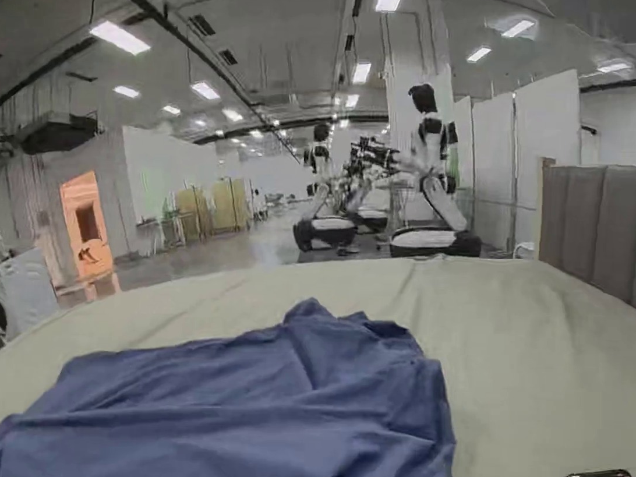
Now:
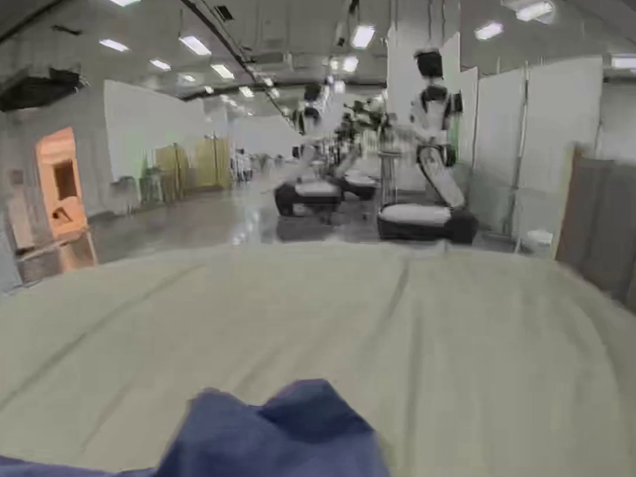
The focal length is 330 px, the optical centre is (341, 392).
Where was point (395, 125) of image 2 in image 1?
[399, 159]
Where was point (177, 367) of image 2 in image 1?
[257, 328]
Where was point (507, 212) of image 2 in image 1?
[510, 231]
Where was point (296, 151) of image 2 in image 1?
[311, 190]
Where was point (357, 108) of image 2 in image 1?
[363, 144]
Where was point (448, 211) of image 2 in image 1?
[453, 234]
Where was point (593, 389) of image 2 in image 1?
[547, 325]
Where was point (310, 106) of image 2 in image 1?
[320, 145]
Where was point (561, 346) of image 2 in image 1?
[526, 305]
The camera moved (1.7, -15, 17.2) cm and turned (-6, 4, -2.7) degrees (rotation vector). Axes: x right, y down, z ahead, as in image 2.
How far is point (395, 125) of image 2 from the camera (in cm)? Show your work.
Match in image 1: (399, 159)
Lens distortion: too large to triangulate
Estimated depth ~ 157.1 cm
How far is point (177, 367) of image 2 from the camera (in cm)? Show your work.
Match in image 1: (257, 328)
Lens distortion: too large to triangulate
Estimated depth ~ 36.9 cm
